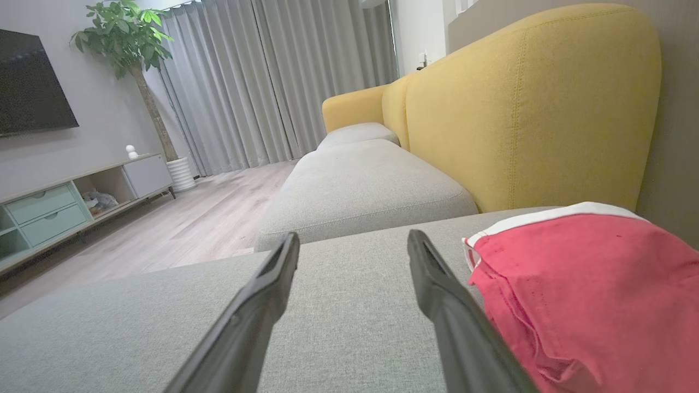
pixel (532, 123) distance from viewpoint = 0.50 m
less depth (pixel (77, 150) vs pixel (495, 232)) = pixel (495, 232)
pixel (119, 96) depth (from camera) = 2.63 m
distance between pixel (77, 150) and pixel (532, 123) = 3.12 m
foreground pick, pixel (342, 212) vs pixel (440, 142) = pixel (342, 212)
